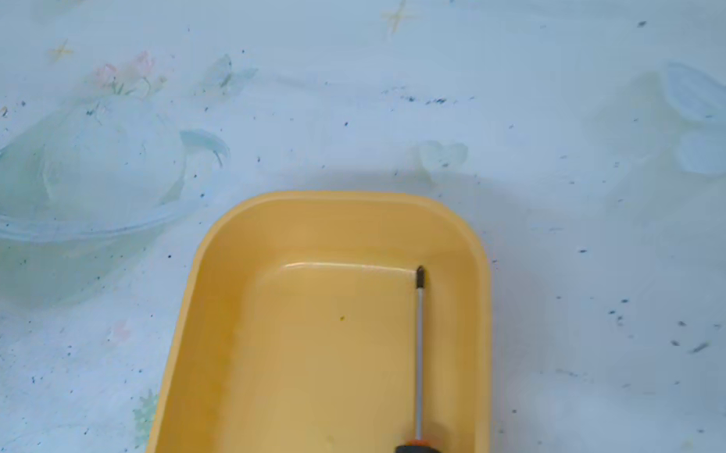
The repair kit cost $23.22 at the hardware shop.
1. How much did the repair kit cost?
The repair kit cost $23.22.
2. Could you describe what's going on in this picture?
A yellow plastic tray with rounded corners sits on a pale, speckled surface with a faded floral pattern. Inside it, along the right side, lies a screwdriver with a metal shaft and a dark tip, its handle cut off by the bottom of the photo.
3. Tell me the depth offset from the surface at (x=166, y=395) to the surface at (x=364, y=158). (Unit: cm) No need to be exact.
13 cm
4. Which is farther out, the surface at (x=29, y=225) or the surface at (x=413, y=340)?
the surface at (x=29, y=225)
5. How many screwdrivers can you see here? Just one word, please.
One
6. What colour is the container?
Warm yellow
